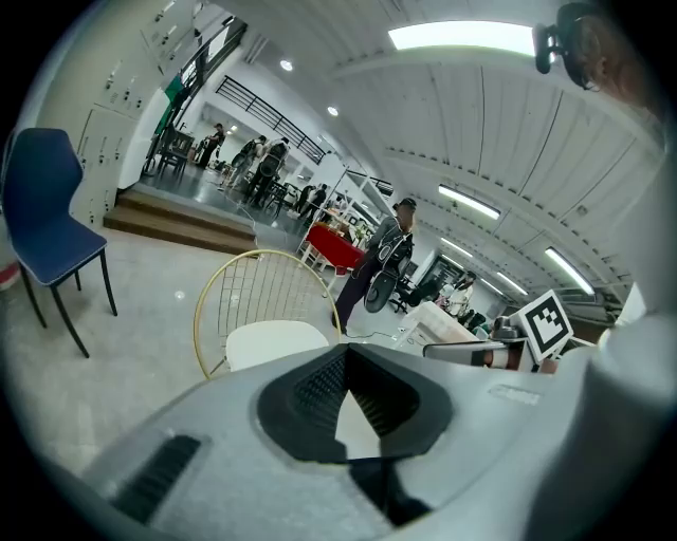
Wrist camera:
the cushion at x=277, y=343 vs the surface at x=198, y=290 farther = the surface at x=198, y=290
the surface at x=423, y=244 depth from viewpoint = 17.0ft
farther of the surface at x=324, y=240 and the surface at x=456, y=244 = the surface at x=456, y=244
less depth (the surface at x=408, y=186 vs the surface at x=441, y=140) = the surface at x=441, y=140
3D distance between the surface at x=198, y=290 and the cushion at x=277, y=343 = 3.2ft
direct distance the surface at x=423, y=244–the surface at x=408, y=186 = 7.0ft
